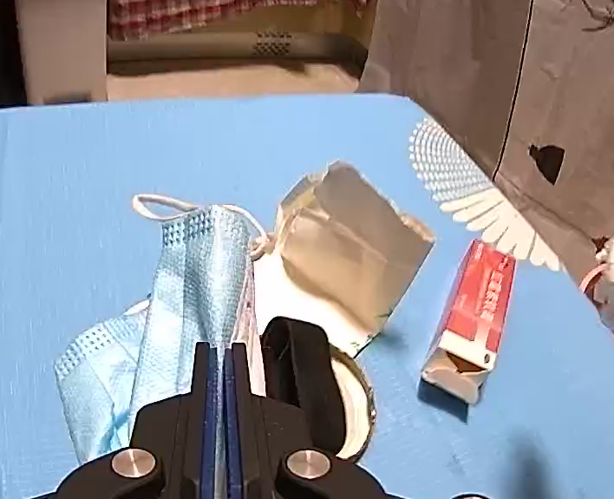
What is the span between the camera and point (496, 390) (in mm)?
292

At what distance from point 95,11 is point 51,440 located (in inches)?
33.57

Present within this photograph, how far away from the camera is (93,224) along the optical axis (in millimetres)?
328

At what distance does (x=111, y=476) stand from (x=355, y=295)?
23.8 cm

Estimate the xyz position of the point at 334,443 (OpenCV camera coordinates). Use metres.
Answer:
(0.014, 0.084, 0.223)

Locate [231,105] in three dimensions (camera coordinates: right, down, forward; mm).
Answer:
(-68, -132, 474)

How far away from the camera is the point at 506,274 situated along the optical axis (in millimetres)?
332

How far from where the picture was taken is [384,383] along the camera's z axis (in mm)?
283

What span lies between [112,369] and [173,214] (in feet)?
0.730

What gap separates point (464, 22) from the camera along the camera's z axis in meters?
0.853

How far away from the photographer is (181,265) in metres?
0.147

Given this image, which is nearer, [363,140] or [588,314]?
[588,314]

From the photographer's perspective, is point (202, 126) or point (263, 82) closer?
point (202, 126)

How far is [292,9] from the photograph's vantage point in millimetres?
1227

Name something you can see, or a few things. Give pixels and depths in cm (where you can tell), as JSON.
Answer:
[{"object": "light blue face mask", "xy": [200, 285], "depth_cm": 13.9}, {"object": "black band", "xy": [304, 380]}, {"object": "blue table", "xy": [14, 267], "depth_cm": 28.6}]

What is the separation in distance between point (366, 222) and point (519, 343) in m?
0.137

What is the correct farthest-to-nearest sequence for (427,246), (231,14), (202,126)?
(231,14)
(202,126)
(427,246)

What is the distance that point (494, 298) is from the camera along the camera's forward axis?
31.3 cm
